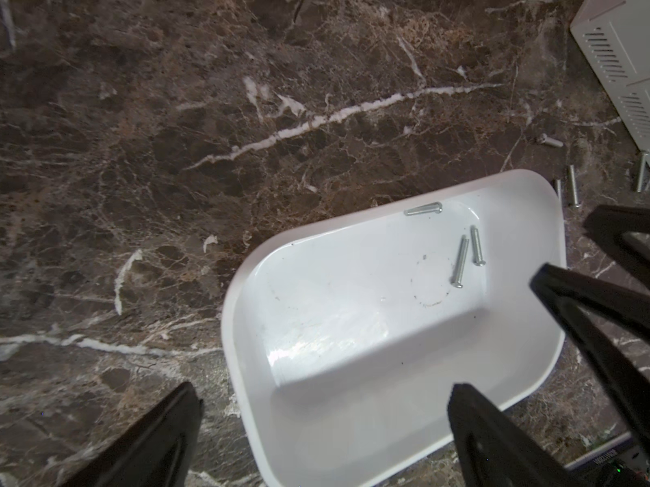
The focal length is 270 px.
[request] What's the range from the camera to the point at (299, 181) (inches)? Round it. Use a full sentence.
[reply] The estimated depth of the point at (299, 181) from the camera is 8 inches.
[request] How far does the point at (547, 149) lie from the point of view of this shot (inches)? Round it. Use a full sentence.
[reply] From the viewpoint of this photo, the point at (547, 149) is 11 inches away.
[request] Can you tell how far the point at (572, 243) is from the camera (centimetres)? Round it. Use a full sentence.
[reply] The point at (572, 243) appears at a camera distance of 31 centimetres.
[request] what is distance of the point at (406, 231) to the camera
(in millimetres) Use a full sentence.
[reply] The z-distance from the camera to the point at (406, 231) is 235 millimetres.
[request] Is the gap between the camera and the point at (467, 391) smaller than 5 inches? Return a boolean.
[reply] True
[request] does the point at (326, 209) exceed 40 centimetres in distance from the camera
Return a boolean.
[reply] False
